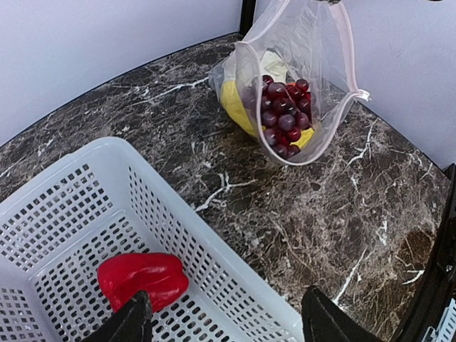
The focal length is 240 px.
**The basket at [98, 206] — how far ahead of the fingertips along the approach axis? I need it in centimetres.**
17.8 cm

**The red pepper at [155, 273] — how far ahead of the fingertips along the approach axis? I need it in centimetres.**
9.5 cm

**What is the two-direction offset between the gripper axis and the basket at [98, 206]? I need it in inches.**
6.3 in to the left, then 2.7 in down

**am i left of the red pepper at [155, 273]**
no

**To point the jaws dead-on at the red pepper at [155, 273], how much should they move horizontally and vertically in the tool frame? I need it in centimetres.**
6.7 cm to the left, then 9.1 cm down

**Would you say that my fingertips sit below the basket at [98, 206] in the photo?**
yes

